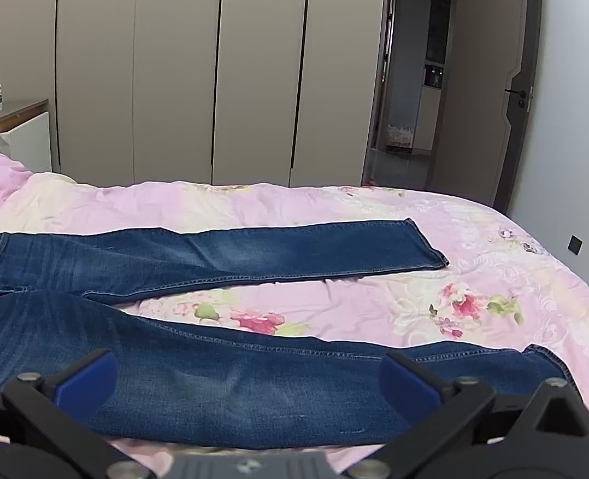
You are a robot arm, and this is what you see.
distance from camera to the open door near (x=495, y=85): 2.4 m
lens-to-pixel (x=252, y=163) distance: 2.2 m
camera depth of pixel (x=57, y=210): 0.8 m
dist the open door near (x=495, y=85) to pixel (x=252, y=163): 1.7 m
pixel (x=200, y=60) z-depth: 1.9 m
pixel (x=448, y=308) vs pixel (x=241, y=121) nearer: pixel (x=448, y=308)
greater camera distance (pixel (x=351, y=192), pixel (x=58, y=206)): pixel (x=351, y=192)
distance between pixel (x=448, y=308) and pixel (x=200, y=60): 1.8 m
